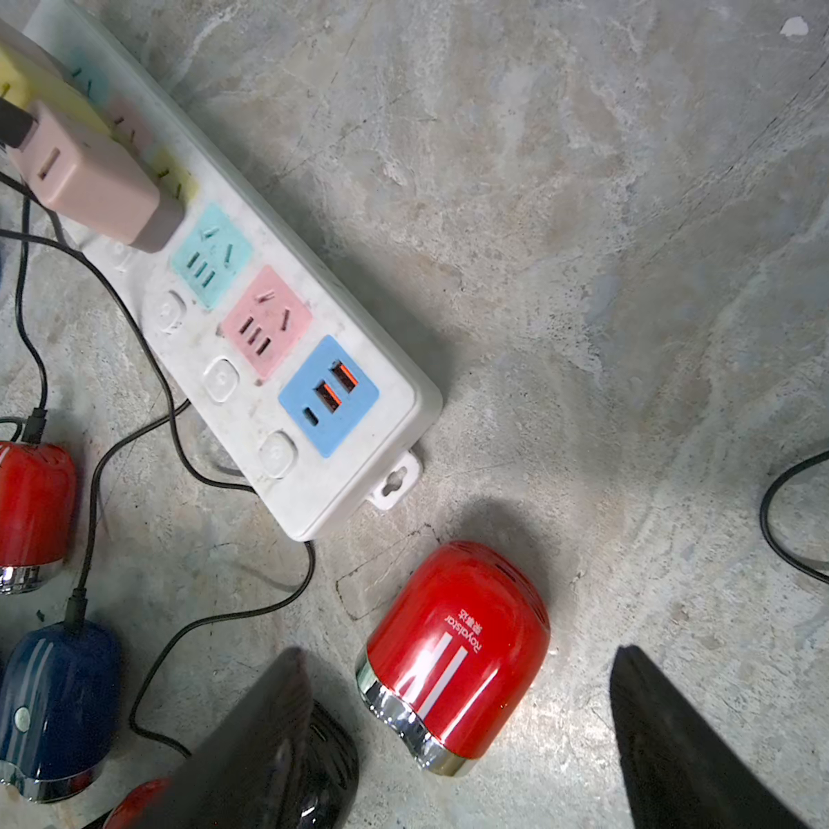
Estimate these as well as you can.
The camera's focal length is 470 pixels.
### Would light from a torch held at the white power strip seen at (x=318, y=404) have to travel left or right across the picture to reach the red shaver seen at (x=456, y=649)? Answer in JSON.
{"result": "right"}

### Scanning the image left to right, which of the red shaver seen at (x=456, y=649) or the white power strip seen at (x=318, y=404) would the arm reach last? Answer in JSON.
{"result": "the red shaver"}

